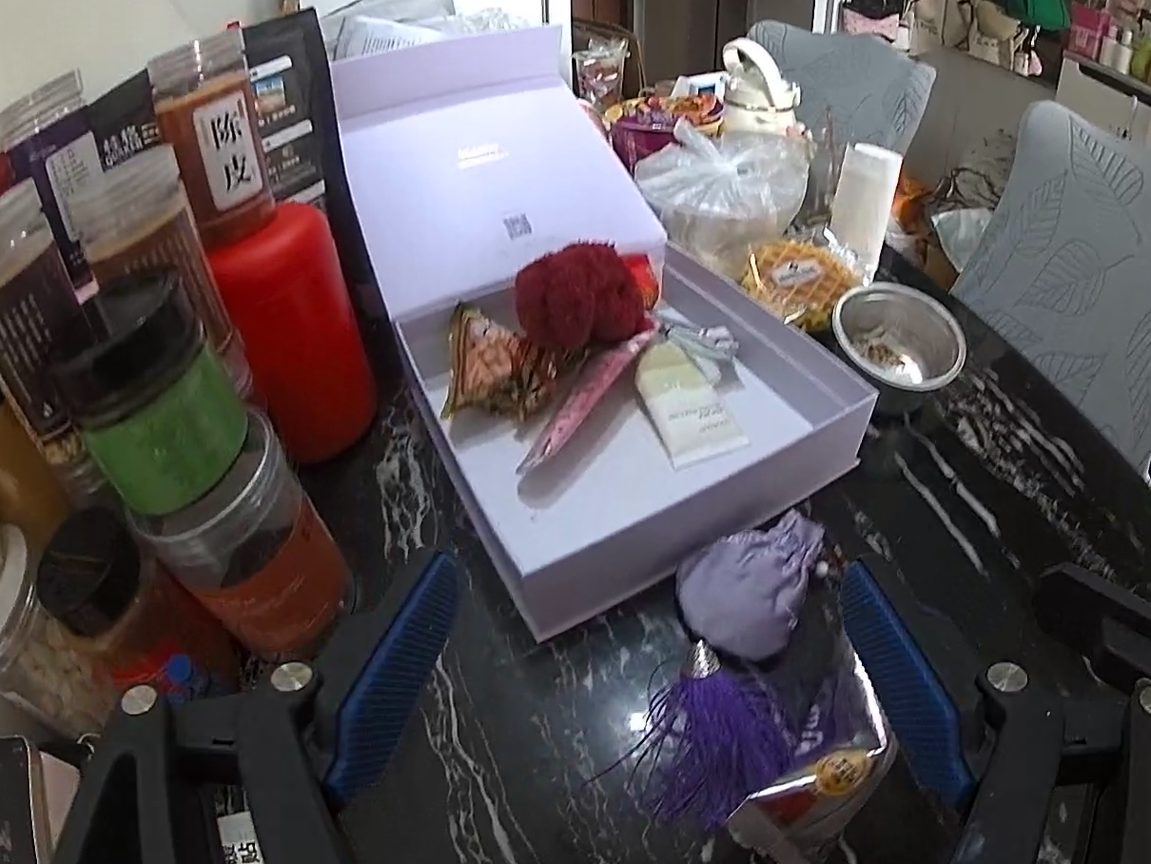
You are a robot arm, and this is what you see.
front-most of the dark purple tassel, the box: dark purple tassel
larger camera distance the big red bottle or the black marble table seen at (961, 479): black marble table
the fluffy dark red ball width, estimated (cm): 7
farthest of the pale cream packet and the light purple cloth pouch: pale cream packet
